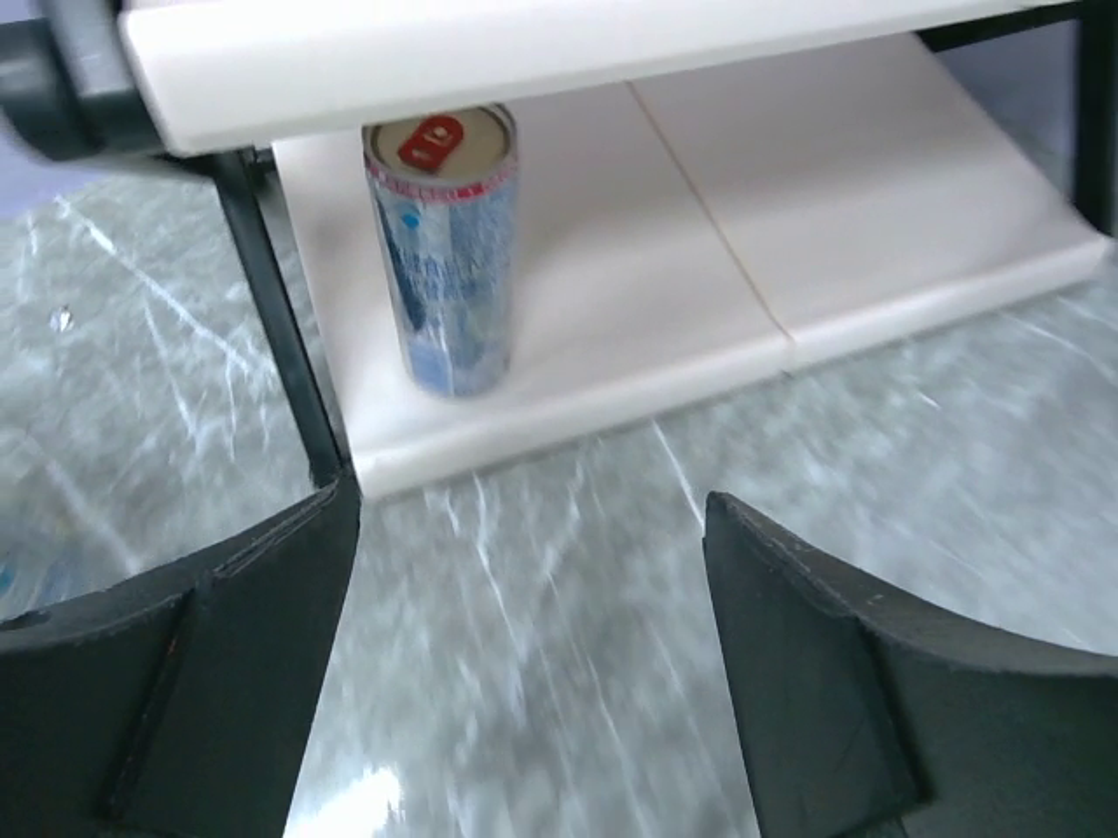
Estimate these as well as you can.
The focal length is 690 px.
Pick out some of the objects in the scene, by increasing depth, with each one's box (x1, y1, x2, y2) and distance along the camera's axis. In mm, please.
silver blue can: [363, 105, 519, 398]; 218 mm
white shelf rack: [274, 35, 1109, 498]; 391 mm

